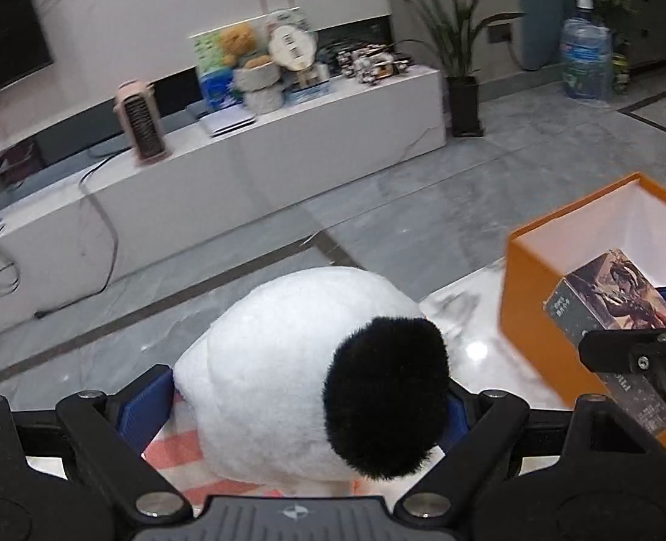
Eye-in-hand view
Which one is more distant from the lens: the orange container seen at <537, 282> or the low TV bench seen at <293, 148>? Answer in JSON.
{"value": "low TV bench"}
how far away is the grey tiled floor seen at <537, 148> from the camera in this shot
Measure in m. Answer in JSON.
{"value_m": 1.54}
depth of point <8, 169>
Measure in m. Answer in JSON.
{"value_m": 1.22}
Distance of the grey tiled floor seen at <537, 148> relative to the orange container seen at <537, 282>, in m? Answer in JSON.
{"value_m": 1.41}
